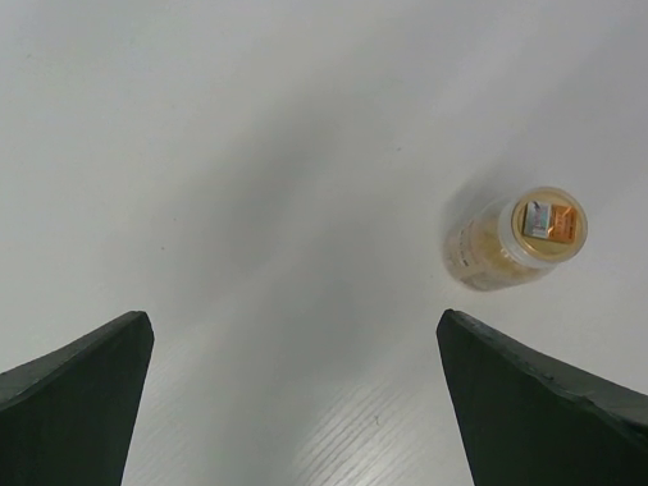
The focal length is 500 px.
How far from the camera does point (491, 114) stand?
36.4 cm

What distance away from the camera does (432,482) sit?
312 millimetres

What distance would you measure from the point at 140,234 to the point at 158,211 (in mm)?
20

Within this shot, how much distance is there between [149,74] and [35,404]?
325 millimetres

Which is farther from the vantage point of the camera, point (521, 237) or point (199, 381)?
point (199, 381)

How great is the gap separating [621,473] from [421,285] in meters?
0.271

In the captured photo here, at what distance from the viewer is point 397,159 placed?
13.95 inches

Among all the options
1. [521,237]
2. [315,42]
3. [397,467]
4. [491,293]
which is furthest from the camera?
[315,42]

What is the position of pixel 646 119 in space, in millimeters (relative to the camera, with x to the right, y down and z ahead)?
(228, -87, 368)

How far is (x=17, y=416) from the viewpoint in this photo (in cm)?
7.6

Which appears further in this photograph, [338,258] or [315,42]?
[315,42]

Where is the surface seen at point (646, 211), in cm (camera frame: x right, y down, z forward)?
(22.1, -2.1, 35.4)

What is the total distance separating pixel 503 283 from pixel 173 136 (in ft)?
0.784

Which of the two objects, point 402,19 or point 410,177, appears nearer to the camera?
point 410,177

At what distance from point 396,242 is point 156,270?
0.163 m

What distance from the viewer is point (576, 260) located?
345 millimetres

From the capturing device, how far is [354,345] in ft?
1.074

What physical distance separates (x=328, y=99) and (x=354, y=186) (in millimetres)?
67

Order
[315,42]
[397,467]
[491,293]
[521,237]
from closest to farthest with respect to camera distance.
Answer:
[521,237] < [397,467] < [491,293] < [315,42]

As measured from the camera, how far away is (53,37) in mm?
362

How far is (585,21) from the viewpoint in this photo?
381 millimetres

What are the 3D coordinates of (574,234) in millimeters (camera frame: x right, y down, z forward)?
(122, -4, 251)

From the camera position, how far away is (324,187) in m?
0.348
